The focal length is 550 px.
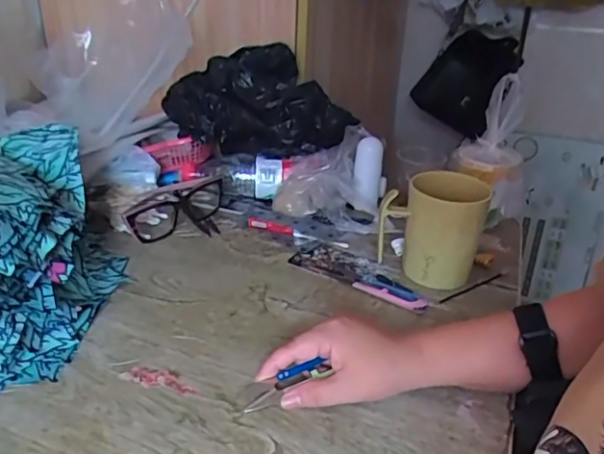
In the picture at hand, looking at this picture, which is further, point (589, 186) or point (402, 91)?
point (402, 91)

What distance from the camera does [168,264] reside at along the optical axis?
24.19 inches

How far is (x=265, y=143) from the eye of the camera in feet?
2.43

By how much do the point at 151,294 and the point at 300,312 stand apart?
0.15 metres

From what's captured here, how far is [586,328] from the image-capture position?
416 mm

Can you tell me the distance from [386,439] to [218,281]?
254 mm

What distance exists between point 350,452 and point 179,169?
49.5cm

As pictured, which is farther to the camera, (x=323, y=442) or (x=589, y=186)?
(x=589, y=186)

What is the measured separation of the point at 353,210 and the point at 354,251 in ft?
0.40

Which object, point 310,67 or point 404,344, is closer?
point 404,344

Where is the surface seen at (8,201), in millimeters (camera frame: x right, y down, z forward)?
(-248, -22, 465)

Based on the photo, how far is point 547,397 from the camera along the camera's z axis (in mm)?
413

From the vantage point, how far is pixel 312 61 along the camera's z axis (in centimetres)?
85.0

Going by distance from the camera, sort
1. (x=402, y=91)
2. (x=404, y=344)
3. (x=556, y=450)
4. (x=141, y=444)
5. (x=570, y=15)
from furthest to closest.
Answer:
(x=402, y=91)
(x=570, y=15)
(x=404, y=344)
(x=141, y=444)
(x=556, y=450)

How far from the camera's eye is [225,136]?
2.457ft

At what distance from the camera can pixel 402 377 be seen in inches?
16.93

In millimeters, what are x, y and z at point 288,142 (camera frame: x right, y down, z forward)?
(-18, -112, 730)

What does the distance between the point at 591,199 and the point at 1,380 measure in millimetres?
1480

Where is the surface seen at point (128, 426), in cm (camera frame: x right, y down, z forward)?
(-12.9, 14.8, 40.9)

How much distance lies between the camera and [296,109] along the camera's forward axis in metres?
0.72

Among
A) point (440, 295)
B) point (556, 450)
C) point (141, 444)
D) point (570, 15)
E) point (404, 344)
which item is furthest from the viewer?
point (570, 15)

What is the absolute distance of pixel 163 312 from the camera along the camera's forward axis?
1.755ft

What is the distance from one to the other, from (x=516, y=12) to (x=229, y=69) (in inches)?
38.11
